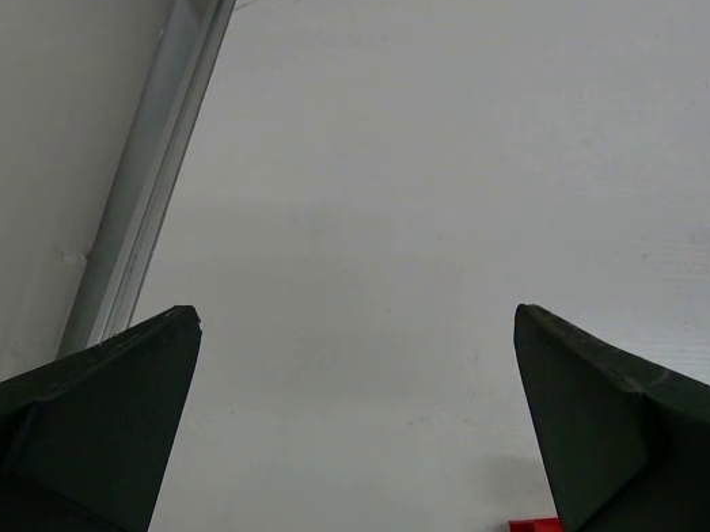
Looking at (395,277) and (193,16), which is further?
(193,16)

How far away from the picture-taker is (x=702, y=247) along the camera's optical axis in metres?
0.322

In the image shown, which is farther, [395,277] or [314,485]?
[395,277]

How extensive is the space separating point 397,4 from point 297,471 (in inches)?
15.22

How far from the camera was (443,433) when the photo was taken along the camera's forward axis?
0.994 ft

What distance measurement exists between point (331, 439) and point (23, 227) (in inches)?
10.95

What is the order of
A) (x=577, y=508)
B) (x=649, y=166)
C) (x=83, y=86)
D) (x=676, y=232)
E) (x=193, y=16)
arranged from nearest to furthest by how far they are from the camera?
(x=577, y=508), (x=676, y=232), (x=649, y=166), (x=83, y=86), (x=193, y=16)

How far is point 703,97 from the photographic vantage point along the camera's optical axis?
14.47 inches

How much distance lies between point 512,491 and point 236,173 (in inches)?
11.41

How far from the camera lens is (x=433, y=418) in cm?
30.7

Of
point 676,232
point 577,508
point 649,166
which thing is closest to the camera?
point 577,508

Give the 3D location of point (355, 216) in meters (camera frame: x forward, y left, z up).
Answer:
(0.375, 0.000, 0.035)

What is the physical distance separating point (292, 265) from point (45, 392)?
0.279 meters

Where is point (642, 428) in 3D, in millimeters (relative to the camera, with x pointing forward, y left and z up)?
(78, -43, -24)

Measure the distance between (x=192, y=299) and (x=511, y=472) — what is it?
231mm

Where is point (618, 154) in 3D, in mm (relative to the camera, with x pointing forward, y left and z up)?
(360, -183, 78)

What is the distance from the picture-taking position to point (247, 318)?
13.99 inches

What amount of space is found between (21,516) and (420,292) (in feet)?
0.915

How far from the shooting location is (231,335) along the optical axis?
1.155 ft

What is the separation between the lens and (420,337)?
329 mm

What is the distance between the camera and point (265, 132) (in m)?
0.423

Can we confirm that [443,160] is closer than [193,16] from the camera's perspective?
Yes

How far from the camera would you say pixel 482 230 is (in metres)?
0.353
